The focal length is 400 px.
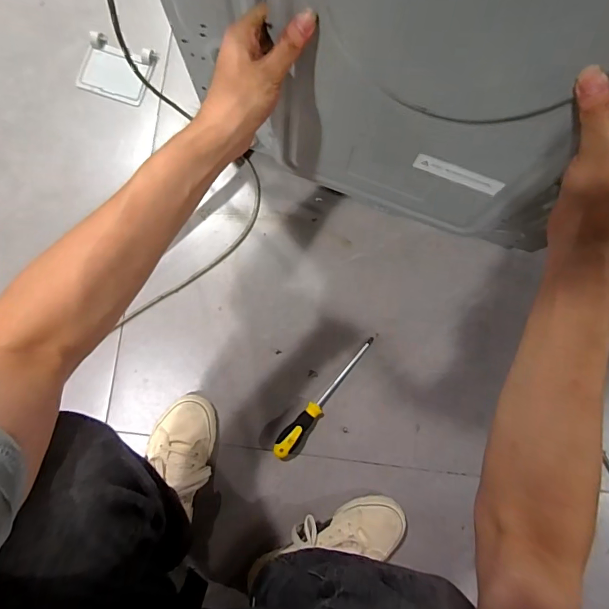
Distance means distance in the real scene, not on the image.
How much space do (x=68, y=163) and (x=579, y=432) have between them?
851 mm

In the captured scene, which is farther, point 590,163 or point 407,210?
point 407,210

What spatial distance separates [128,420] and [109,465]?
0.405m

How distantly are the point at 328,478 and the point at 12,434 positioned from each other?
53.1 centimetres

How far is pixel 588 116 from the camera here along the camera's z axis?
281 mm

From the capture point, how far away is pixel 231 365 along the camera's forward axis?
702mm

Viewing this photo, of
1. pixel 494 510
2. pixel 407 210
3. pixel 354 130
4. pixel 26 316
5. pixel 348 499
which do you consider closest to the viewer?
pixel 26 316

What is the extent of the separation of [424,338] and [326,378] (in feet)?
0.607

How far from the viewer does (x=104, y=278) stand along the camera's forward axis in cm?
32.5

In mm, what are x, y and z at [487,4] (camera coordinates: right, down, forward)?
(115, -188, 253)

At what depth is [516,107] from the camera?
12.48 inches

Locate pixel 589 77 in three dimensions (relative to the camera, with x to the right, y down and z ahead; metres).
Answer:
(0.191, -0.153, 0.272)

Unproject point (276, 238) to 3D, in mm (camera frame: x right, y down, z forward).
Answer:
(-50, -118, 724)

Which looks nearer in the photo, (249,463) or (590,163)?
(590,163)

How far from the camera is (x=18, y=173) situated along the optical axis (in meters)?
0.728

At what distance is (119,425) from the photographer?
67.5 centimetres

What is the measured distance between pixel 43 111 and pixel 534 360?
86.6cm

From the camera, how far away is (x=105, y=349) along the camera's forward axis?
696 mm

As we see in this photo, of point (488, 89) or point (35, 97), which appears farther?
point (35, 97)

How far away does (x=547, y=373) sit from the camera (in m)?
0.320

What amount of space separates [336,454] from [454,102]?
54.9 cm

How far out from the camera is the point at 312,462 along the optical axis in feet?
2.238

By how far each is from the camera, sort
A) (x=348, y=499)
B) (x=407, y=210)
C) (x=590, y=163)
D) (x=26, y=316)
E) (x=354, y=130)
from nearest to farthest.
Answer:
(x=590, y=163) < (x=26, y=316) < (x=354, y=130) < (x=407, y=210) < (x=348, y=499)
